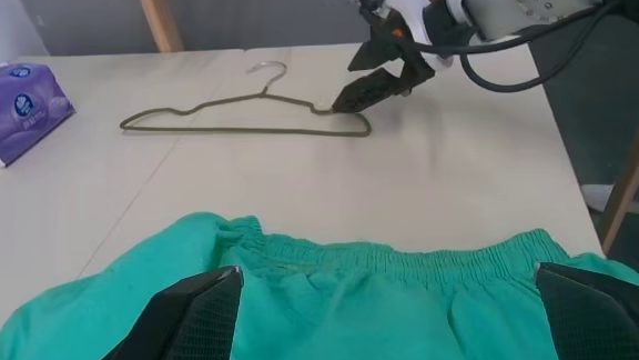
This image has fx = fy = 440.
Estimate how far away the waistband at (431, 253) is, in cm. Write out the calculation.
Real size: about 20.4 cm
Edges: (238, 245), (566, 259)
Apparent size = sqrt((566 - 238)^2 + (259 - 245)^2) = 328 px
Distance from the camera = focal length * real size / apparent size = 440 * 20.4 / 328 = 27.4 cm
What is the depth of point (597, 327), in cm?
7.9
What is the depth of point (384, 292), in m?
0.247
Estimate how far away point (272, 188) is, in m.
0.378
